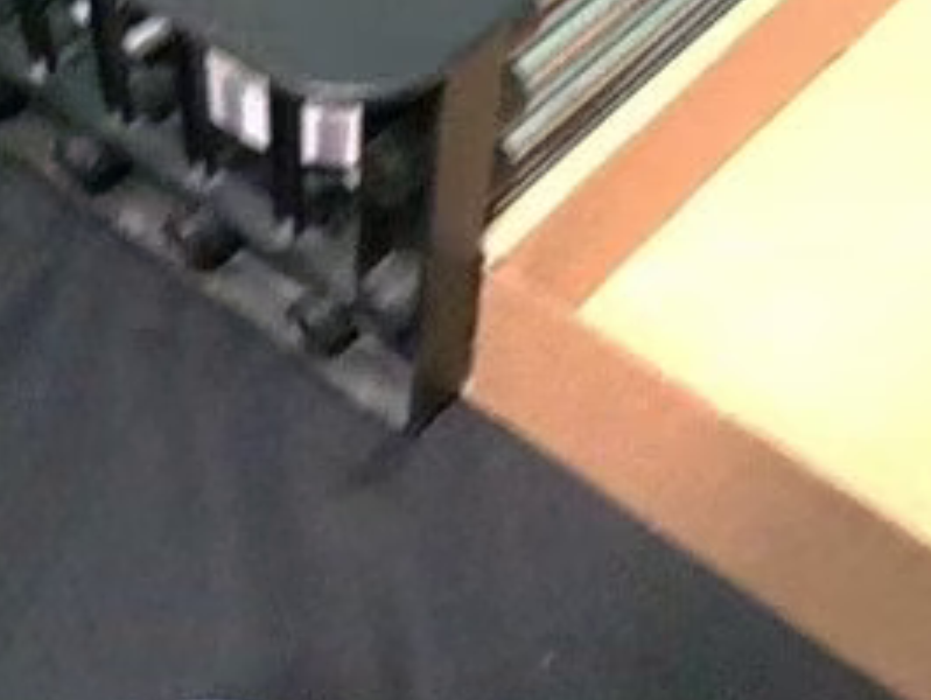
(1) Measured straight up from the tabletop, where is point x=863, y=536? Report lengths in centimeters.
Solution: 3.1
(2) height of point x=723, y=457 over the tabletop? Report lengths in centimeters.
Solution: 2.8
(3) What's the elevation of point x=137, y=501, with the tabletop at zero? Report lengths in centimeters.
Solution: 0.0
